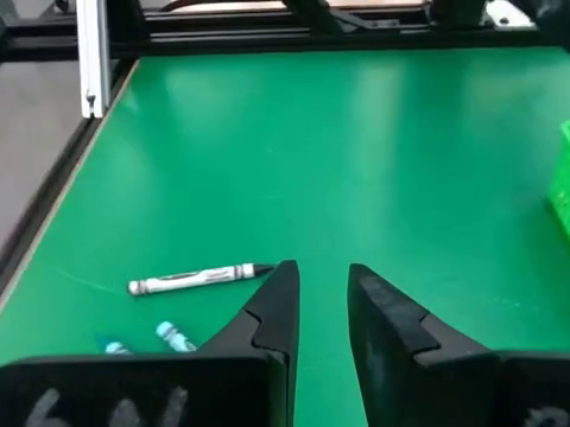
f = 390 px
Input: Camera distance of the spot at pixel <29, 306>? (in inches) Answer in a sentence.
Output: The distance between the lens and the spot at pixel <29, 306> is 9.7 in.
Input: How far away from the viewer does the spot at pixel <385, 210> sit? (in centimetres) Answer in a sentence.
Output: The z-distance from the camera to the spot at pixel <385, 210> is 27.6 cm.
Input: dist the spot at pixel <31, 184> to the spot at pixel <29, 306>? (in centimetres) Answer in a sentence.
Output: The spot at pixel <31, 184> and the spot at pixel <29, 306> sit about 151.7 cm from each other.
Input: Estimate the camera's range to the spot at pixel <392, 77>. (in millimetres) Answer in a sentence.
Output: The spot at pixel <392, 77> has a depth from the camera of 381 mm.
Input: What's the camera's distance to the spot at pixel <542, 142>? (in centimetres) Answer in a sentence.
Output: The camera sees the spot at pixel <542, 142> at a depth of 30.8 cm.
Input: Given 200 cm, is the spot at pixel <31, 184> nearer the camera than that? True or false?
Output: true
